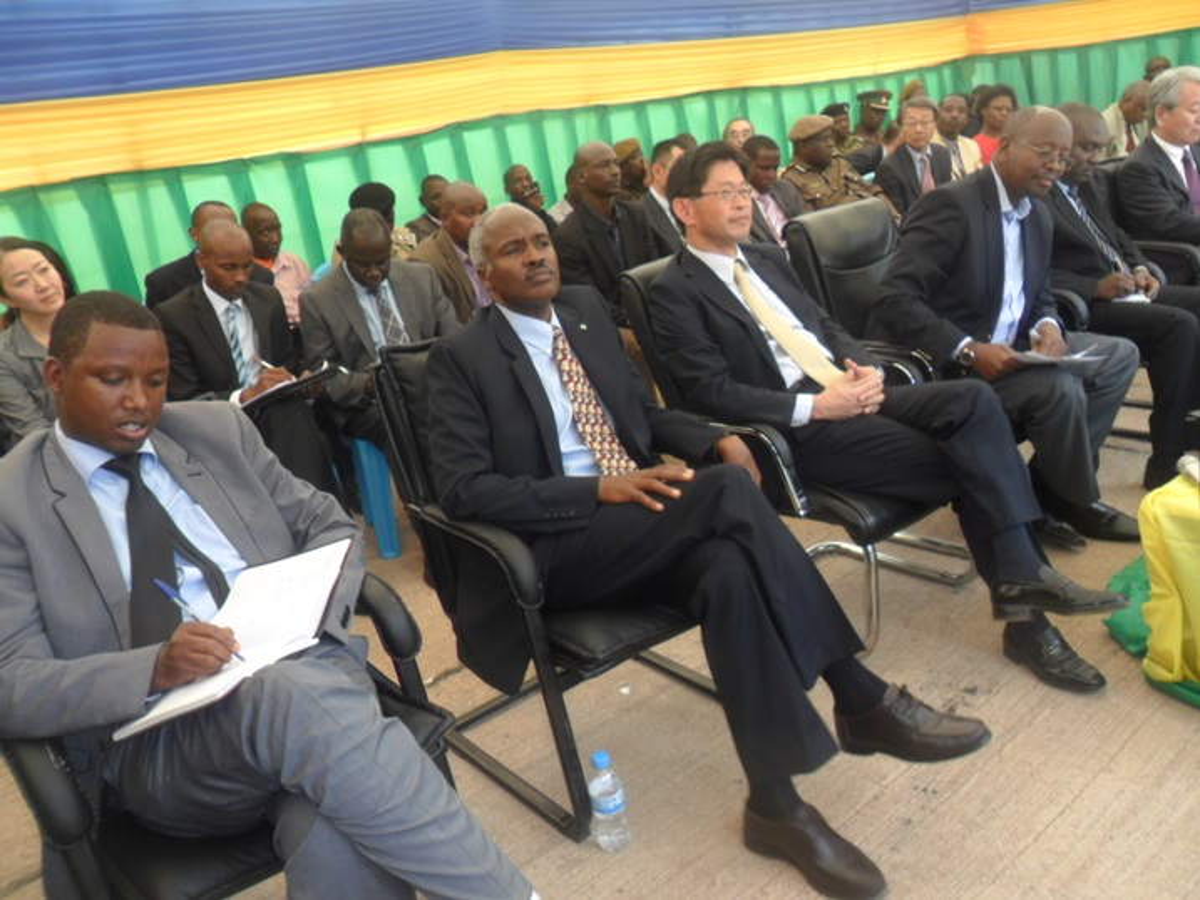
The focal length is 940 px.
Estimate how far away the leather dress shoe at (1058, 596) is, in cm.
203.4
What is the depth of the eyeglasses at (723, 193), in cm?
239.0
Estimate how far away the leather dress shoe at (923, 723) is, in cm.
162.2
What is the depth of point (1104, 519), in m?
2.898
